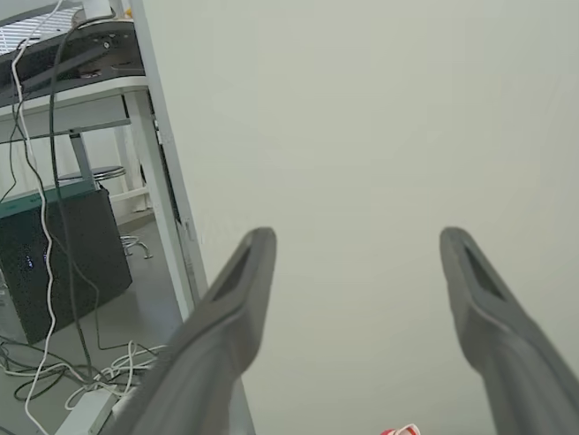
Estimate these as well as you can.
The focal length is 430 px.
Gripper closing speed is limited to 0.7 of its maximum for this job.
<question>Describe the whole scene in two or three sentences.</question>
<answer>Two grey gripper fingers reach in from the bottom of the view over a large, plain off-white surface. On the left, beyond its edge, there is a white-framed table with dark items on it, a dark box-shaped unit, a round stool and a tangle of black and white cables on a grey floor. A small part of a red and white object shows at the bottom edge.</answer>
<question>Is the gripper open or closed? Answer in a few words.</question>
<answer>It is open.</answer>
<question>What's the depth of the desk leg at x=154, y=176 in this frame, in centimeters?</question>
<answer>101.5 cm.</answer>
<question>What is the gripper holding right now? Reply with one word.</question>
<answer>Nothing</answer>
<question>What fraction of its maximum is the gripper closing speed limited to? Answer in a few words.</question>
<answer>0.7 of its maximum</answer>
